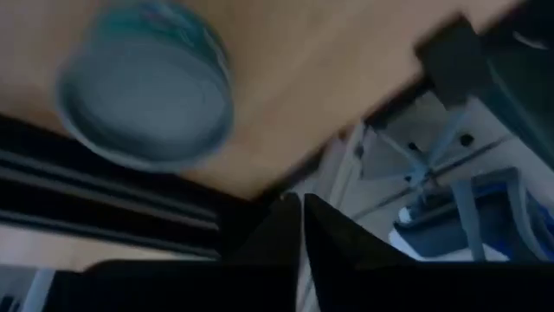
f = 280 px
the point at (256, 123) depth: 0.188 m
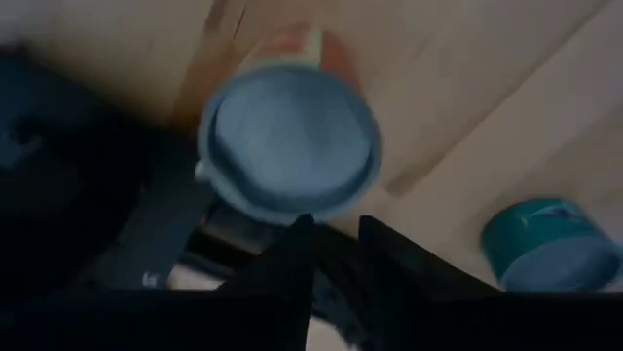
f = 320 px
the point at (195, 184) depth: 0.181 m
